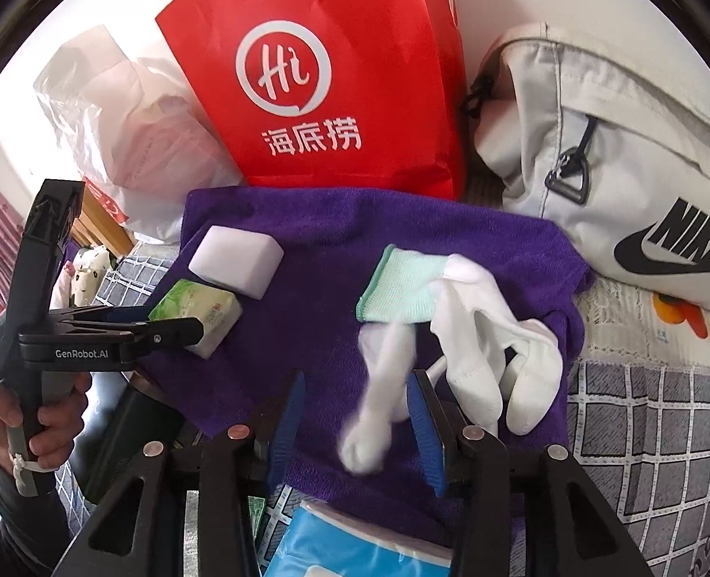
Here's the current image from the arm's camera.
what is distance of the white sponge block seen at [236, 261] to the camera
The white sponge block seen at [236, 261] sits about 9.1 inches away.
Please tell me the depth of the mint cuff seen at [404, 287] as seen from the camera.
Estimated at 7.5 inches.
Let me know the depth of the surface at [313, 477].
It's 4.7 inches away.
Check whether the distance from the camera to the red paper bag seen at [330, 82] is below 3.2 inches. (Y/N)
N.
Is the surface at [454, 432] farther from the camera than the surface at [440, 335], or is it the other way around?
The surface at [440, 335] is the farther one.
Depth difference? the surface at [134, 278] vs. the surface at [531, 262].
Around 6.4 inches, I think.
